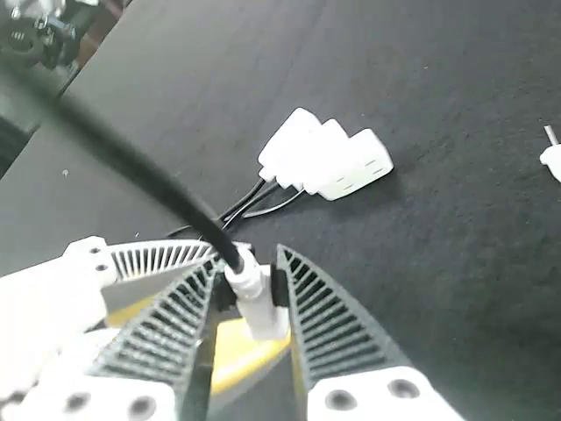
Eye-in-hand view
Need depth of the sockets near <330, 158> from the camera. In inches, please.
10.0in
Need depth of the white plug near <254, 303> from the camera. In inches, please.
4.8in
Need depth of the spot at <350, 407> from the camera. In inches, please.
2.9in
Need depth of the spot at <335, 192> from the camera. In inches, please.
10.4in
